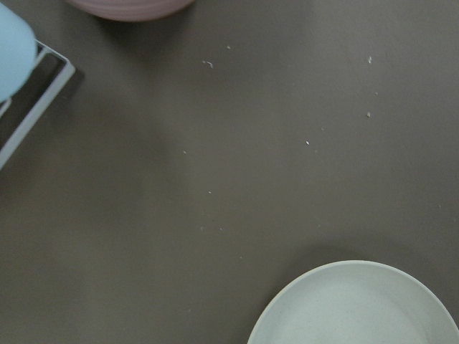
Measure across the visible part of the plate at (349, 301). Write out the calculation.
True size ≈ 15.5 cm
Edge pixels: (270, 302), (440, 302)
Apparent size = 440 - 270 = 170 px
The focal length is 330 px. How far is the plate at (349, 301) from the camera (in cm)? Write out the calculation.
Distance = focal length * true size / apparent size = 330 * 15.5 / 170 = 30.1 cm
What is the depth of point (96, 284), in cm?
30.9
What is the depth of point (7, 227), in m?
0.308
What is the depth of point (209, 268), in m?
0.316
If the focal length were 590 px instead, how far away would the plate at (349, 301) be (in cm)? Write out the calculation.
Distance = focal length * true size / apparent size = 590 * 15.5 / 170 = 53.8 cm
